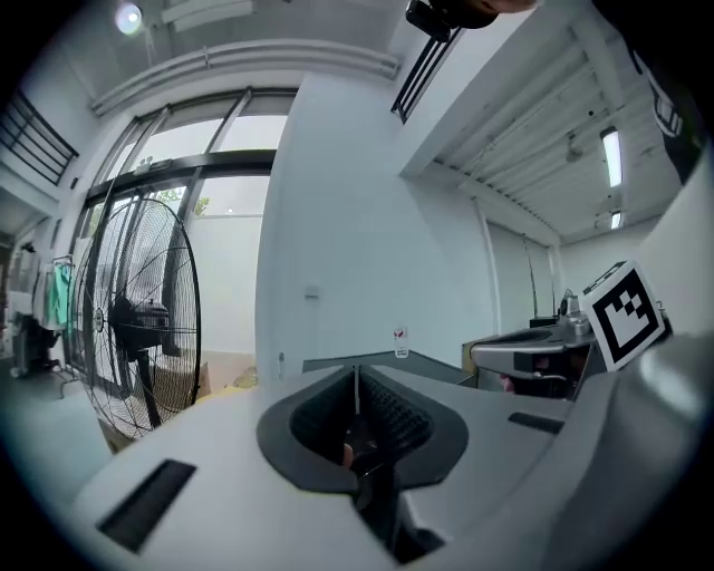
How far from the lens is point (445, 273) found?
5.025 ft

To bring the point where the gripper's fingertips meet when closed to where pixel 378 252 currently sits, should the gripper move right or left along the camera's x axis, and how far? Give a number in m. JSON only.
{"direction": "right", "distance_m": 0.182}

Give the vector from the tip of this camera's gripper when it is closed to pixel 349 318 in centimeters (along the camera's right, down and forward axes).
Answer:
(-5.1, 21.3, 111.5)

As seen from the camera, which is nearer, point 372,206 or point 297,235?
point 297,235

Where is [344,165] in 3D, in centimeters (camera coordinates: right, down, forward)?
(-10.8, -110.6, 141.0)

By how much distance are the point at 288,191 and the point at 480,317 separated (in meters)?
2.260

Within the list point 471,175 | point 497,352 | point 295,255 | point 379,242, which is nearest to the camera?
point 497,352

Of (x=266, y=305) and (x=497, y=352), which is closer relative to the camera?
(x=497, y=352)

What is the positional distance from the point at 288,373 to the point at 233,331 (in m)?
0.659

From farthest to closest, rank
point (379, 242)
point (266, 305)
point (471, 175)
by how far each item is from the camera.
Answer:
point (471, 175) → point (379, 242) → point (266, 305)

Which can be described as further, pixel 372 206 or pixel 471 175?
pixel 471 175

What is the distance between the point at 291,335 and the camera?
110.3 cm

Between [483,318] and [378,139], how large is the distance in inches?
91.85

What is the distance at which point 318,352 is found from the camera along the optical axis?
1.130 meters

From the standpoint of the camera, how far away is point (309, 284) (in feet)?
3.893

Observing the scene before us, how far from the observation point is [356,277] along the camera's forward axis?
1.286 meters

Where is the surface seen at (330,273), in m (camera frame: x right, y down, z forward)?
(-0.184, -0.063, 1.239)

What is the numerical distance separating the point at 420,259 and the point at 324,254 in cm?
85.1

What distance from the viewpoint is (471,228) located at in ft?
5.819

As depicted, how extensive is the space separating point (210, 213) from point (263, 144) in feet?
3.501

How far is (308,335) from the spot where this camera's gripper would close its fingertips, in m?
1.123

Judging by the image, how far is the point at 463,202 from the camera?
1.814m

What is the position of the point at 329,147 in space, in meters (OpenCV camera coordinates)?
(-0.256, -1.337, 1.405)

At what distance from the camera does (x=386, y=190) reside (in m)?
1.485

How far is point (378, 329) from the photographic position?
1.270m

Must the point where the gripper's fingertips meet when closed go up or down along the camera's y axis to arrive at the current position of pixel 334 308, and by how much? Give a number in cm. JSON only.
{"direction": "down", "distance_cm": 13.6}

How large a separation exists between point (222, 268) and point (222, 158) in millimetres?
1219
